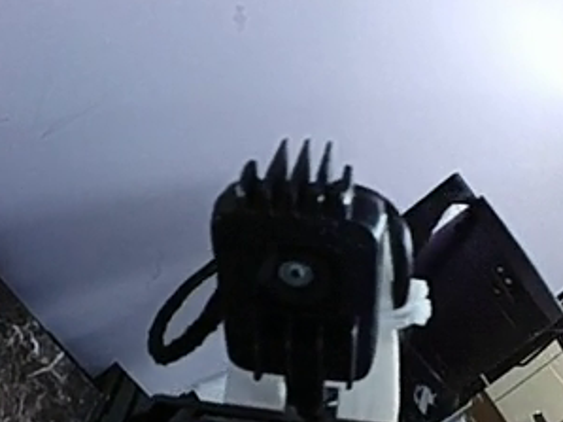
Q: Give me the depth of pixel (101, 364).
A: Maybe 783 millimetres.
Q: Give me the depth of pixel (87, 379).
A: Maybe 706 millimetres.
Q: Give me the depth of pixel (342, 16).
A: Maybe 697 millimetres.
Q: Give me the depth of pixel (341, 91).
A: Maybe 715 millimetres.
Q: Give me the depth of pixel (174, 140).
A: Maybe 726 millimetres.
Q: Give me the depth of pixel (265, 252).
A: Maybe 139 millimetres.
